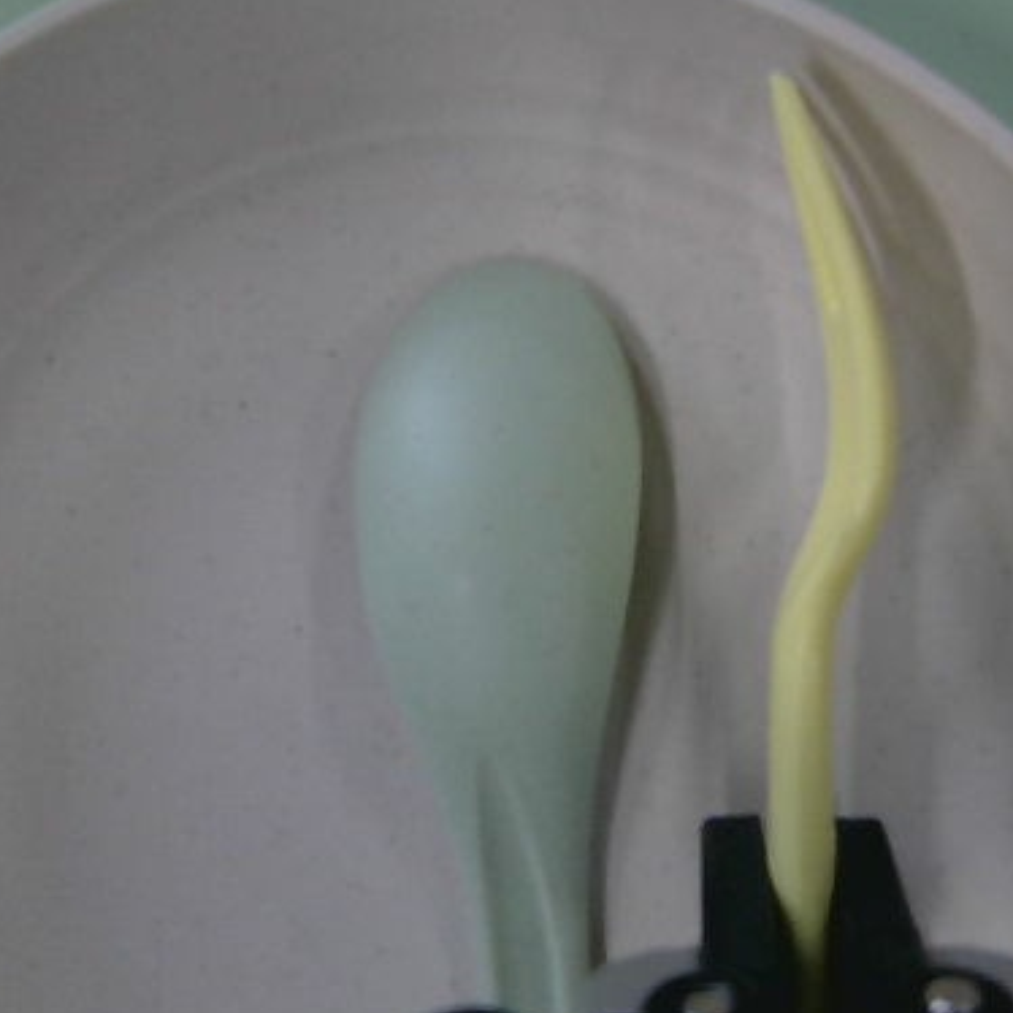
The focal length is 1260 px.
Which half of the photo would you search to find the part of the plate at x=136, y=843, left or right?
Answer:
left
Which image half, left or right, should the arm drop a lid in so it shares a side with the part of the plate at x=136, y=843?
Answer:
left
